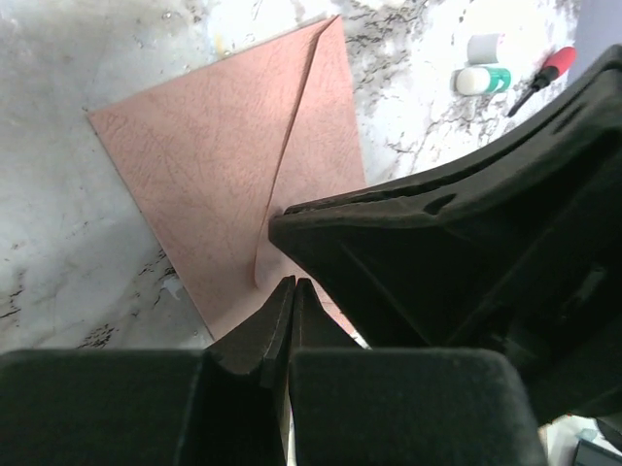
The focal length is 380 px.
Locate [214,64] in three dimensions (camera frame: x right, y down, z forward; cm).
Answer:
(-3.3, -5.8, 12.6)

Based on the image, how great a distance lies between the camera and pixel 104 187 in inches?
4.29

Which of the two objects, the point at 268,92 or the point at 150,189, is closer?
the point at 150,189

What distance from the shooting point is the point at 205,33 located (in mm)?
122

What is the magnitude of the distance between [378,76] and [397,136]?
0.130 feet

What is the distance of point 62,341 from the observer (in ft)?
0.358

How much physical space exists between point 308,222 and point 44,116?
0.082 metres

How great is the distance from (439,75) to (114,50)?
206 mm

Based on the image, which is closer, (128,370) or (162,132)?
(128,370)

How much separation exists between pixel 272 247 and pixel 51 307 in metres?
0.082

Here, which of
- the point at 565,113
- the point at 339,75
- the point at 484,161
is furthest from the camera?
the point at 339,75

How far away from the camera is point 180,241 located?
131 millimetres

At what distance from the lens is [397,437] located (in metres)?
0.029

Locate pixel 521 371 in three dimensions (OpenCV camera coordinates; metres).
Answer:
(0.048, 0.031, 0.088)

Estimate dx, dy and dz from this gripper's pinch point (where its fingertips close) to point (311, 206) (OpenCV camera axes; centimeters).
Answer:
(0.6, -3.1, 0.0)

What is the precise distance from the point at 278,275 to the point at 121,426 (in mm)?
140

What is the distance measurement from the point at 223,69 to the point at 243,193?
0.145 ft

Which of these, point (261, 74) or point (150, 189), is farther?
point (261, 74)

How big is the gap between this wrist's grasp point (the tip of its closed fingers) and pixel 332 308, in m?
0.063

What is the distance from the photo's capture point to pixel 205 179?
133 millimetres

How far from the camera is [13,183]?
9.3cm

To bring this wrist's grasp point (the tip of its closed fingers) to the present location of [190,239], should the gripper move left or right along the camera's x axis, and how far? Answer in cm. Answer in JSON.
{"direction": "left", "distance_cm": 3.7}

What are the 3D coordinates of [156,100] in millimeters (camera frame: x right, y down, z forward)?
(-48, -42, 114)

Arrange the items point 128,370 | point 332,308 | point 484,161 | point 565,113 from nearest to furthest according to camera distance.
point 128,370
point 565,113
point 484,161
point 332,308

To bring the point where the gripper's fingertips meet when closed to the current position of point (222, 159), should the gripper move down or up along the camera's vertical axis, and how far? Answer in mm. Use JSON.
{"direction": "up", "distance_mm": 47}

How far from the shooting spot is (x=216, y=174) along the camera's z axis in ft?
0.446

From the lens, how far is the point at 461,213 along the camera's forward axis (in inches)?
3.40
